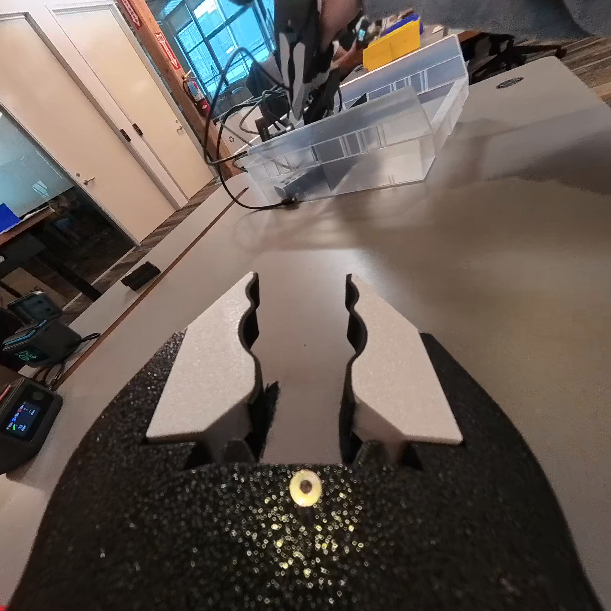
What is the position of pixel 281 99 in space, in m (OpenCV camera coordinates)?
(-0.165, -1.422, 1.823)

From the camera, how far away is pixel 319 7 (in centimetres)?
31.0

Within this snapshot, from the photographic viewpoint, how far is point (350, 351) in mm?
199

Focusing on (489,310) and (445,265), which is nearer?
(489,310)

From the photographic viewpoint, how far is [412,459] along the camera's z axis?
2.45 inches

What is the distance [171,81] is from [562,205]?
395.5 cm

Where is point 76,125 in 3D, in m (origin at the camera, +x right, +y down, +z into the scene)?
(-2.789, -2.197, 3.206)

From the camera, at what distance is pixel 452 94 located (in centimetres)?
35.1

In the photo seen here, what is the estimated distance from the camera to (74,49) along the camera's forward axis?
315.6 cm

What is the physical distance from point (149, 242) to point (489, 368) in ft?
13.811

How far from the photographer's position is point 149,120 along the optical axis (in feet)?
12.979

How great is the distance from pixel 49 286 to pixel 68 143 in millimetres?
1723

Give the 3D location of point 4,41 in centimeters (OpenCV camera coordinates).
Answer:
(-310.2, -272.2, 269.1)

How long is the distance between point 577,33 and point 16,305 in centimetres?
75.5

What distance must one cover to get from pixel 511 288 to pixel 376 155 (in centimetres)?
23.5

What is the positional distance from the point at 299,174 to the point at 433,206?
0.209 m

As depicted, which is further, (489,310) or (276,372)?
(276,372)

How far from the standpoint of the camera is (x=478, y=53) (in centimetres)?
254.7

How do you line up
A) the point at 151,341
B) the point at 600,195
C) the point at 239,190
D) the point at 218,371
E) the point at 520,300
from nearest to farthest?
the point at 218,371, the point at 520,300, the point at 600,195, the point at 151,341, the point at 239,190

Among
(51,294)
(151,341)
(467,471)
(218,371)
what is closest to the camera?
(467,471)

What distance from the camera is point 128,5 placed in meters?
2.503

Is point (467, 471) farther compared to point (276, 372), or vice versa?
point (276, 372)

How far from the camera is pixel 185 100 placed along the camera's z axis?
9.837 ft
